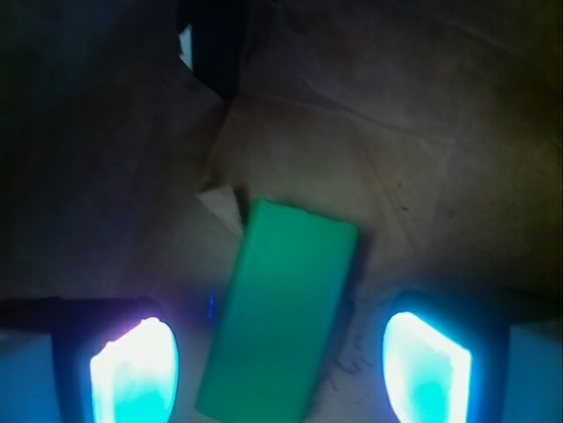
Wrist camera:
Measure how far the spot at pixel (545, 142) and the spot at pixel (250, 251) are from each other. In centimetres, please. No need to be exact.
10 centimetres
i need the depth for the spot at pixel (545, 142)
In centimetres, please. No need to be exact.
8 centimetres
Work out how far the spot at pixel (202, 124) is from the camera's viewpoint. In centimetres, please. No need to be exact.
11 centimetres
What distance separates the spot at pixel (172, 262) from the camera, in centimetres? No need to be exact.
10 centimetres
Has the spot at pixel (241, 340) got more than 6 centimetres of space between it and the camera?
yes
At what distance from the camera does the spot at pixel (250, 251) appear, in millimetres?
80 millimetres
